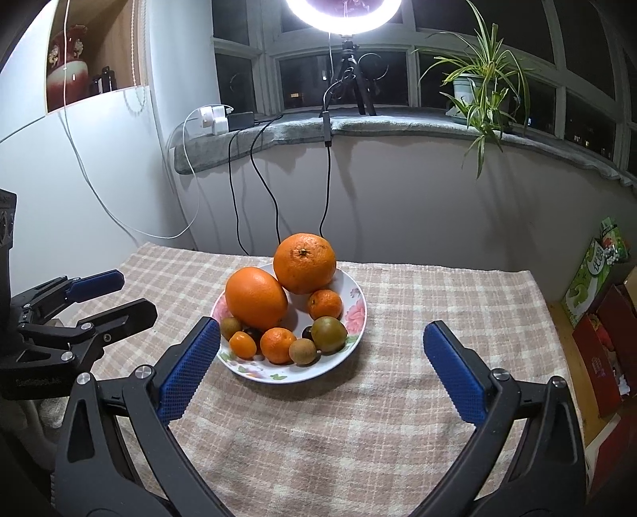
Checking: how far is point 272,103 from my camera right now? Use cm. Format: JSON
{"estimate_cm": 106.7}
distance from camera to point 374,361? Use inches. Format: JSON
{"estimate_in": 9.1}
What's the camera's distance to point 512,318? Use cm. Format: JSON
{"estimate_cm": 23.7}
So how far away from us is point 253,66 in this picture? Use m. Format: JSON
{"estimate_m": 0.925}
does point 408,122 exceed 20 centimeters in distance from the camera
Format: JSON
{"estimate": true}
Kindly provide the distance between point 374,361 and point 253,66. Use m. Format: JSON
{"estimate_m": 1.297}
